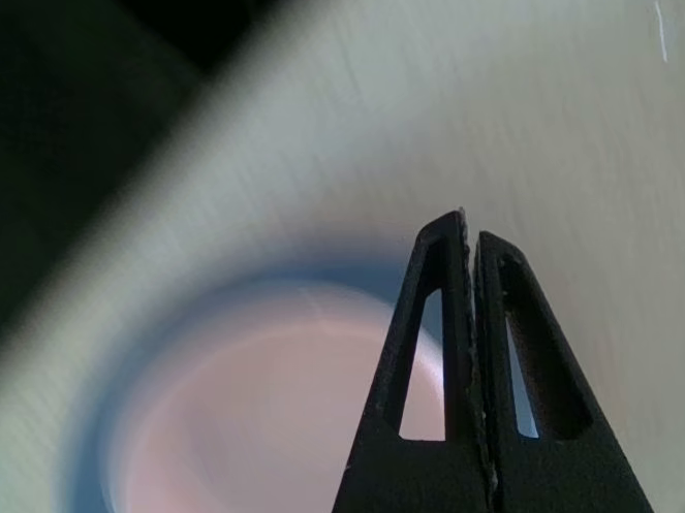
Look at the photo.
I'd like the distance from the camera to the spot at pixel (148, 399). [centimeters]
27.4 cm

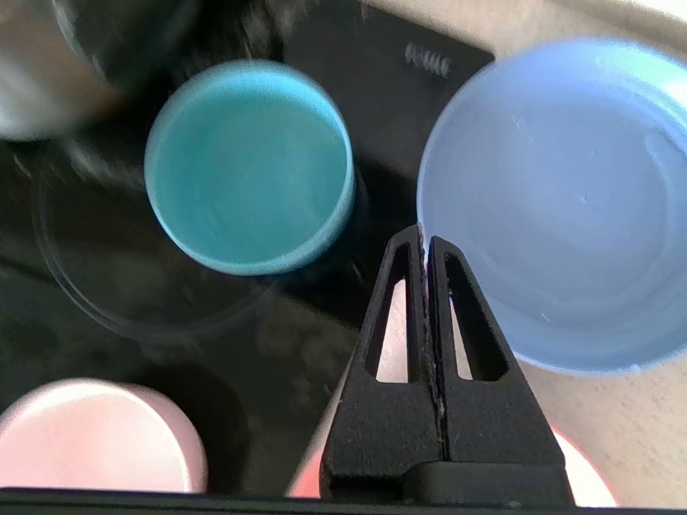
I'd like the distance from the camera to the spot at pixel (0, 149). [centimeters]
34.9 cm

